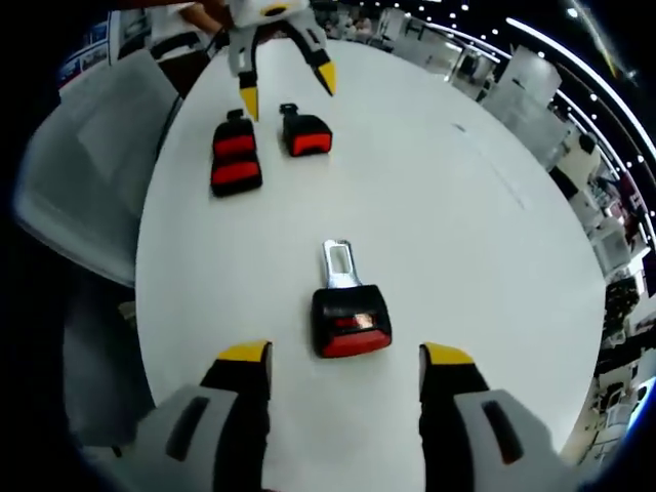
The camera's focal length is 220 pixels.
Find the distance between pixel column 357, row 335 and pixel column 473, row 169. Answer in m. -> Approx. 0.355 m.
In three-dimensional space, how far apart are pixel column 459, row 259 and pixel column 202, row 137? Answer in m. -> Approx. 0.366 m.
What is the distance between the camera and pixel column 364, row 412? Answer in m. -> Approx. 0.124 m.
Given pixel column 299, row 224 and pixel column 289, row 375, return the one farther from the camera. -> Pixel column 299, row 224.
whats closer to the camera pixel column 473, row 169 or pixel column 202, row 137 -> Pixel column 202, row 137.
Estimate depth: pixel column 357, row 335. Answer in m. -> Approx. 0.126 m.
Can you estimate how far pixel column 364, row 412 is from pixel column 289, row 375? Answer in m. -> Approx. 0.061 m.
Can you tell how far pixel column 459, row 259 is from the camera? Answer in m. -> Approx. 0.204 m.
